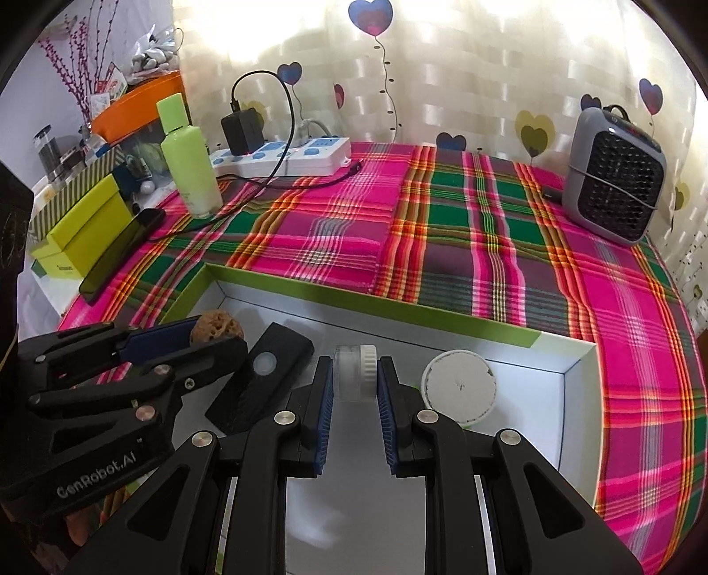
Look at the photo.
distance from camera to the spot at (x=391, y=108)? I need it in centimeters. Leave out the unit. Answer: 33.5
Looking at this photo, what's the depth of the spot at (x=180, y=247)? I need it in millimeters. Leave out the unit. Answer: 248
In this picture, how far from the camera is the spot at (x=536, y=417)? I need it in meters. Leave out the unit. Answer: 0.110
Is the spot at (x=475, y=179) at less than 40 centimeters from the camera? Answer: Yes
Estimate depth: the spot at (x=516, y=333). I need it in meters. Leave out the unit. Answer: 0.111
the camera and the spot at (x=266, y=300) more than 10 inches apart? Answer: No
